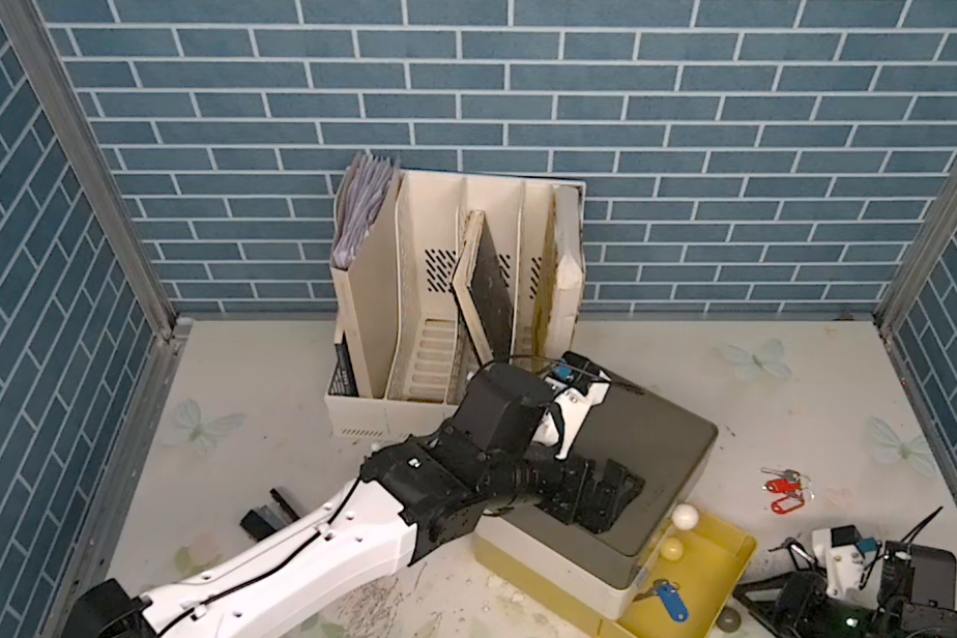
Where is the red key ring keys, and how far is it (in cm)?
(788, 483), 104.6 cm
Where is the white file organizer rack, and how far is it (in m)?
(454, 276), 0.993 m
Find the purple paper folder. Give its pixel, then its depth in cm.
(366, 184), 96.5 cm
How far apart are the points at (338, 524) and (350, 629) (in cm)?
43.5
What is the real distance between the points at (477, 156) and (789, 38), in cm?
41.4
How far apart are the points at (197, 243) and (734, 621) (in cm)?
92.0
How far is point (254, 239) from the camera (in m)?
1.16
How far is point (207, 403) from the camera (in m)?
1.12
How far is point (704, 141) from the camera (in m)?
1.03
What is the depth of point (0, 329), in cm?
87.0
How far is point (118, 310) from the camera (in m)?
1.15
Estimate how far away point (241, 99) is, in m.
0.98
